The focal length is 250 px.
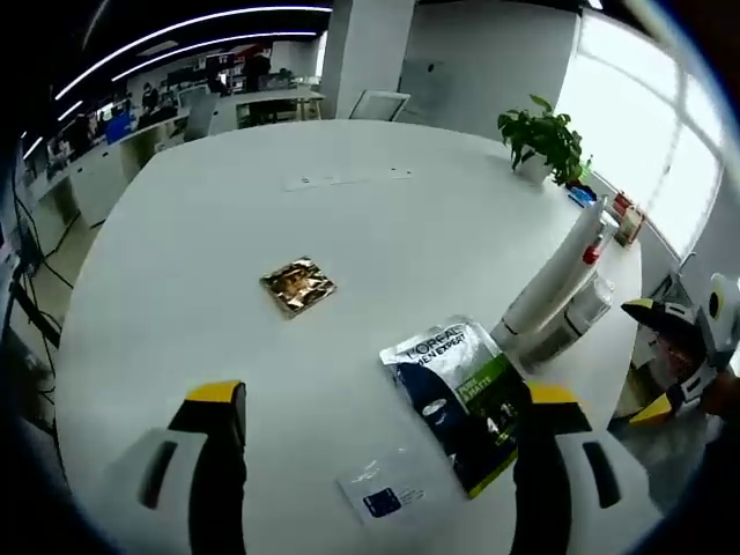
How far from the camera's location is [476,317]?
0.841 ft

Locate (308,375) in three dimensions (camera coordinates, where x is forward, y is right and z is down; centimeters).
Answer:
(18.8, -5.6, 8.2)

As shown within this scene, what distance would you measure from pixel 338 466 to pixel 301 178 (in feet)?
1.472

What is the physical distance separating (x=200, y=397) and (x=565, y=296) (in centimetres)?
26.0

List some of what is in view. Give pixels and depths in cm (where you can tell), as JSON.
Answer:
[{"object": "small clear sample packet", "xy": [387, 491]}, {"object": "potted plant", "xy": [544, 139], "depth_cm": 57.9}, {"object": "clear-capped bottle", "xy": [572, 324]}, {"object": "gold foil packet", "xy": [297, 285], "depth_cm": 25.0}, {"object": "white tube", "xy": [555, 278], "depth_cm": 15.3}, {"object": "white round table", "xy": [231, 231], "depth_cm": 29.5}]

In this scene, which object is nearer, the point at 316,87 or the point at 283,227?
the point at 283,227

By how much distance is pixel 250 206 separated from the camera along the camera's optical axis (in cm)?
34.1

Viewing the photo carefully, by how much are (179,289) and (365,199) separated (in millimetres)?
312

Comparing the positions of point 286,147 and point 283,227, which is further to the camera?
point 286,147

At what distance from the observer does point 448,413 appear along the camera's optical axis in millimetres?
176

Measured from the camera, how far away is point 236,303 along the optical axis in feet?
0.728

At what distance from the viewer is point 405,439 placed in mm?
161

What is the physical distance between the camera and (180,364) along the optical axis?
163 mm

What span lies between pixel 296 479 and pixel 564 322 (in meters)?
0.252

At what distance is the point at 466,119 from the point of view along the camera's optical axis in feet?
7.391

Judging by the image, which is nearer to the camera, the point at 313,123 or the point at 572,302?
the point at 572,302

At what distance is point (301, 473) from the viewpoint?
130 mm

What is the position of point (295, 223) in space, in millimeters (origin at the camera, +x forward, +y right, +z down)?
(323, -111, -75)
